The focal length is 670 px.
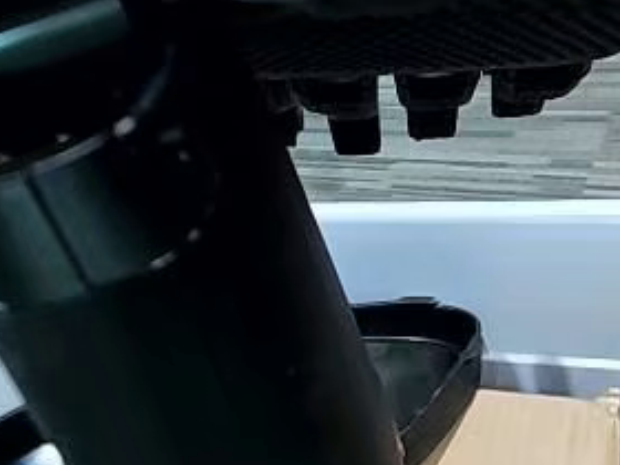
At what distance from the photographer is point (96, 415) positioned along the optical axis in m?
0.061

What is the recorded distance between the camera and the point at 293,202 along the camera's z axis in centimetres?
6.5

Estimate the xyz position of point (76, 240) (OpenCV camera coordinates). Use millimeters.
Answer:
(-17, 1, 53)

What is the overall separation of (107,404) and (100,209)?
19mm

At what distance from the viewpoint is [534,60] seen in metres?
0.073

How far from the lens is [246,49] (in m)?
0.066

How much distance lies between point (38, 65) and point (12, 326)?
21 mm

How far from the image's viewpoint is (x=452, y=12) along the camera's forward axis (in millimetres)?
62

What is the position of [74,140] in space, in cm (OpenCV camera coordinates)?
(-1.7, -0.6, 5.1)

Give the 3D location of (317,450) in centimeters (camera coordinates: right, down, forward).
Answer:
(0.1, 2.3, 6.9)

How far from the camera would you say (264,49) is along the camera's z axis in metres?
0.067

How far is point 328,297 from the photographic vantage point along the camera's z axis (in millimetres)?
70

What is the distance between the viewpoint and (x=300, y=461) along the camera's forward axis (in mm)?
68

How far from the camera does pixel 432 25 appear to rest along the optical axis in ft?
0.215
